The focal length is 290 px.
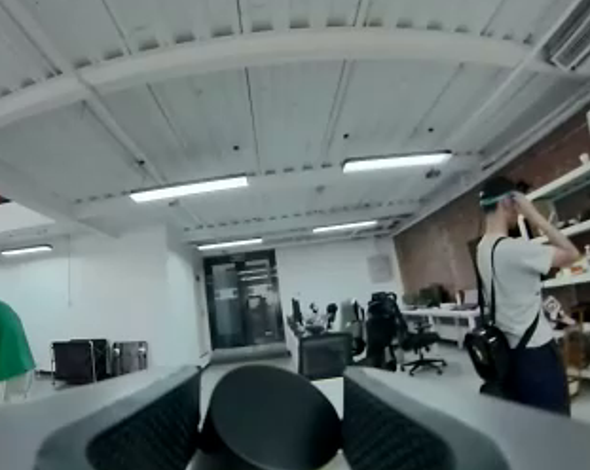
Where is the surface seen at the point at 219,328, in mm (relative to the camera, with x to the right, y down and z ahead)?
(-1228, 1545, 4442)

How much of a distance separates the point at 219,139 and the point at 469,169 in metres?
3.582

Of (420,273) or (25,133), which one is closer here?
(25,133)

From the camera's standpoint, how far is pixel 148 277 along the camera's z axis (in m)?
3.831

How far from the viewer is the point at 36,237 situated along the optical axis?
3.529 meters

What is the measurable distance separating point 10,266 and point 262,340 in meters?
4.514

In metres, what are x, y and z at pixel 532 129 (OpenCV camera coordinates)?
(2.815, -1.221, 2.744)

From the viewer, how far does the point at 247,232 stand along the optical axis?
4.467 meters

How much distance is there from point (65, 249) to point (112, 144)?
2531 mm

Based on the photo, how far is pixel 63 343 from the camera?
347.0cm

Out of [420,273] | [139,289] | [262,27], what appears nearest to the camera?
[262,27]

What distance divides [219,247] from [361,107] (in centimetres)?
307.9

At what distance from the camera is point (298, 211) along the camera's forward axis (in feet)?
15.095

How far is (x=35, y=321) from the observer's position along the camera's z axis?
3476mm

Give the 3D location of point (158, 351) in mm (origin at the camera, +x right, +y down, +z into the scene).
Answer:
(-1987, 1731, 3759)

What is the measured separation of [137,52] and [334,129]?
1950mm

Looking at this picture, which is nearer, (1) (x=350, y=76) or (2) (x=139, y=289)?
(1) (x=350, y=76)

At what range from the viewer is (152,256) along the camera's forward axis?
3.891 metres

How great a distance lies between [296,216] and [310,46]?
3157mm

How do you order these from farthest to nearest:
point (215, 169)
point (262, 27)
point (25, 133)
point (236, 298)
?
point (236, 298), point (215, 169), point (25, 133), point (262, 27)

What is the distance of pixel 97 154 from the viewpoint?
8.046 feet

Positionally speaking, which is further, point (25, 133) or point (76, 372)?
point (76, 372)

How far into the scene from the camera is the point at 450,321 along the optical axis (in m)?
4.716
